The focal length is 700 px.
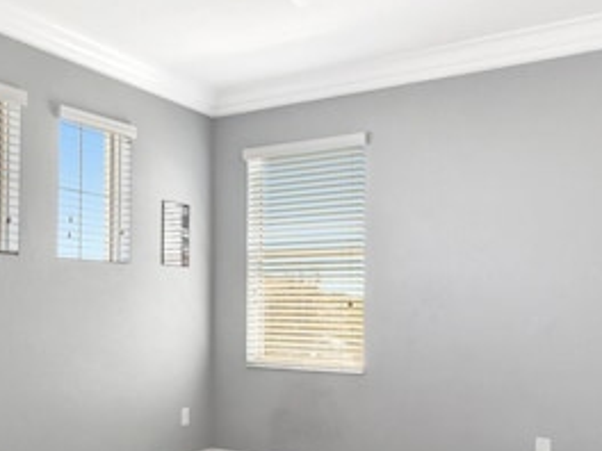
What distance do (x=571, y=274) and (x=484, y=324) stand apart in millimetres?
552

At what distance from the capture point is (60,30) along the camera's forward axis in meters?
3.98

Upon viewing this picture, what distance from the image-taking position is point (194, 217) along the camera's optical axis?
5065mm

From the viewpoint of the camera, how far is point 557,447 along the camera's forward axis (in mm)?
3867

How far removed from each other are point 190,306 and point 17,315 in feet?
4.94

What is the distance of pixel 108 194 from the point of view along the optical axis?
14.3 feet

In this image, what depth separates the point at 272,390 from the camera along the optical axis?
192 inches

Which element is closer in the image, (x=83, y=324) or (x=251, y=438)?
(x=83, y=324)

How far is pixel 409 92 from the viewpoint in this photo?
4.58 metres

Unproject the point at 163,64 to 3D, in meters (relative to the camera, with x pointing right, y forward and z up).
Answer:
(-0.90, 4.67, 1.02)

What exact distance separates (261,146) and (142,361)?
1.72 m

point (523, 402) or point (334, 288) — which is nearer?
point (523, 402)

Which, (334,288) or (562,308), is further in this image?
(334,288)

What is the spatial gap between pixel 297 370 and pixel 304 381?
0.31ft

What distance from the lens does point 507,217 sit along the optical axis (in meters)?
4.18

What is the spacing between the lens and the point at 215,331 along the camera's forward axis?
5148mm

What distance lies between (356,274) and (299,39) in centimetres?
150

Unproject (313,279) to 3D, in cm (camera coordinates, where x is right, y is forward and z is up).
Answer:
(8, 483, -38)

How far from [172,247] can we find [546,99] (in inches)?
98.4

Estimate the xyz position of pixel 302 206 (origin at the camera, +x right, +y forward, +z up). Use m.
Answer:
(0.00, 4.92, 0.12)

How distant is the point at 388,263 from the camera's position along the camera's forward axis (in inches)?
178
